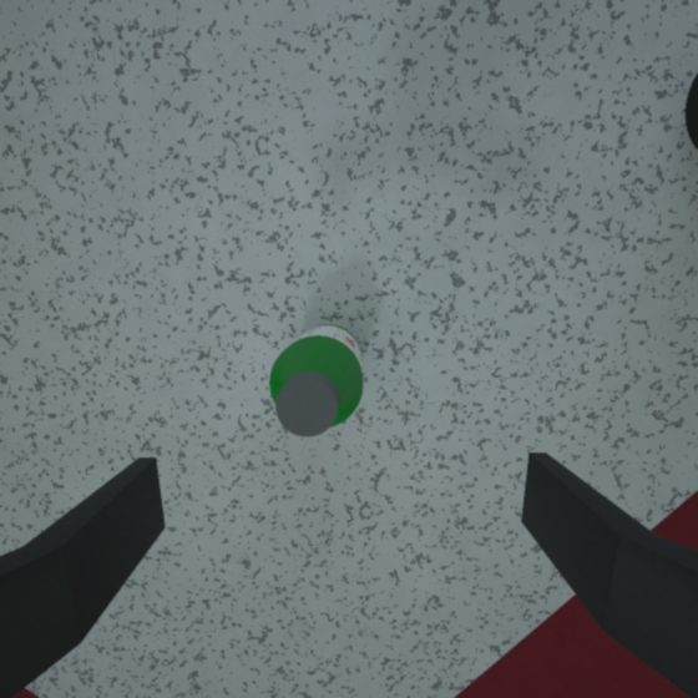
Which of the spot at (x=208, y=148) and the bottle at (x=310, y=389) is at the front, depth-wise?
The spot at (x=208, y=148) and the bottle at (x=310, y=389) differ in depth, and the closer of them is the bottle at (x=310, y=389).
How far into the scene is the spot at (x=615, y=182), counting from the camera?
From where the picture was taken, the spot at (x=615, y=182) is about 25.9cm away.
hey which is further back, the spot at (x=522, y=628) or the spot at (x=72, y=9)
Of the pair the spot at (x=522, y=628) and the spot at (x=72, y=9), the one farther out is the spot at (x=522, y=628).
